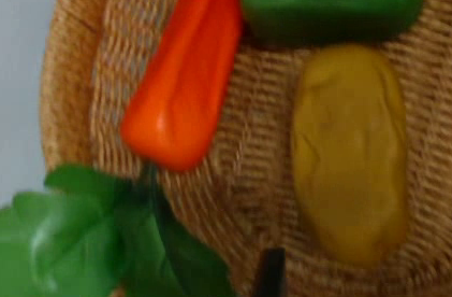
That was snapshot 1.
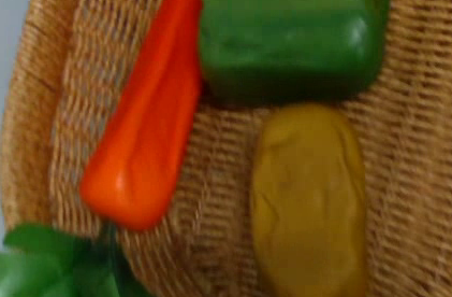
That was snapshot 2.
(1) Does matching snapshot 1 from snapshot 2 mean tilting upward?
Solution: No.
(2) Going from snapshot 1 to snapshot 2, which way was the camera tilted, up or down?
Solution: Up.
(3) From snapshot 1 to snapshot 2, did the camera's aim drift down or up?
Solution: Up.
